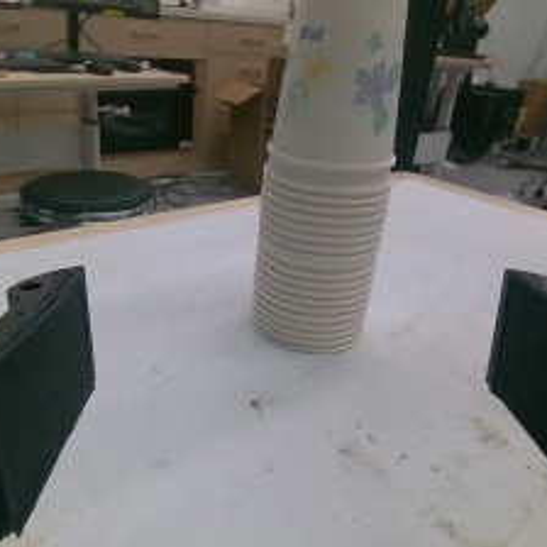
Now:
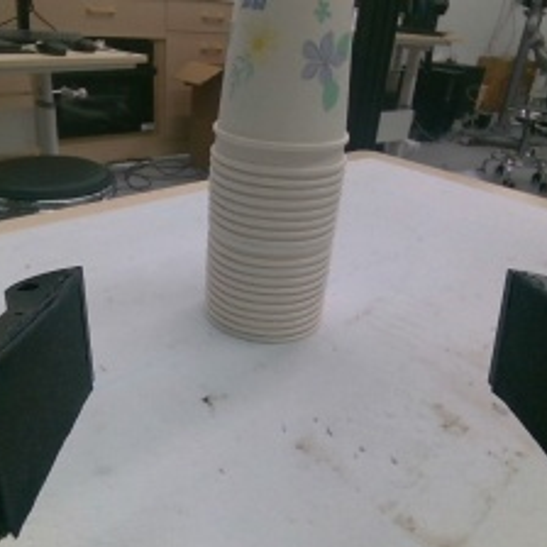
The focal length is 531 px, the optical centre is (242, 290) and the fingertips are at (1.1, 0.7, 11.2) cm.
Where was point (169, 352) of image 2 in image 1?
[219, 358]
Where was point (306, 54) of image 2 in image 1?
[359, 82]
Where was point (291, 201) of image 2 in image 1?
[339, 218]
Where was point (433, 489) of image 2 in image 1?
[473, 497]
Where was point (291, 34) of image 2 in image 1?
[346, 63]
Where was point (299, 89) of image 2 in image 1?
[351, 114]
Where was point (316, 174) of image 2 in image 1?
[363, 194]
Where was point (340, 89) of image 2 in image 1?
[390, 114]
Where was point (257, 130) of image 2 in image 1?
[309, 151]
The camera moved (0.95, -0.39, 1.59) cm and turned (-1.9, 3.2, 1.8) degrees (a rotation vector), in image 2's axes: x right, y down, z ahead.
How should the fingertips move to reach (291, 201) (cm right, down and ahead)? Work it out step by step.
In image 1: (339, 218)
Lens distortion: small
With the camera's turn undone = (339, 218) rotated by (1.9, -3.2, -1.8) degrees = (306, 198)
Shift in x = 306 - 291 = 15 px
Pixels from centre = 306 - 242 = 64 px
Depth = (focal length · move right - pixels from centre · move ahead) / shift = (531 · 0.95 - 64 · 1.59) / 15 = (504.45 - 101.76) / 15 = 402.69 / 15 = 26.8 cm
Right of the camera = (x - centre x) · depth / focal length = (291 - 242) · 26.8 / 531 = 2.5 cm
Down from the camera = (y - centre y) · depth / focal length = (201 - 290) · 26.8 / 531 = -4.5 cm
Offset = (right, down, depth) - fingertips = (2.5, -4.5, 26.8) - (1.1, 0.7, 11.2) = (1.4, -5.2, 15.6) cm
Between the fingers? no
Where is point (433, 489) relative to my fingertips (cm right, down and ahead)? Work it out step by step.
In image 1: (473, 497)
Lens distortion: small
With the camera's turn undone = (473, 497) rotated by (1.9, -3.2, -1.8) degrees = (442, 466)
Shift in y = 466 - 489 = -23 px
Pixels from centre = 466 - 290 = 176 px
Depth = (focal length · move down - pixels from centre · move ahead) / shift = (531 · (-0.39) - 176 · 1.59) / (-23) = (-207.09 - 279.84) / (-23) = -486.93 / (-23) = 21.2 cm
Right of the camera = (x - centre x) · depth / focal length = (433 - 242) · 21.2 / 531 = 7.6 cm
Down from the camera = (y - centre y) · depth / focal length = (489 - 290) · 21.2 / 531 = 7.9 cm
Offset = (right, down, depth) - fingertips = (7.6, 7.9, 21.2) - (1.1, 0.7, 11.2) = (6.5, 7.2, 10.0) cm
Between the fingers? no
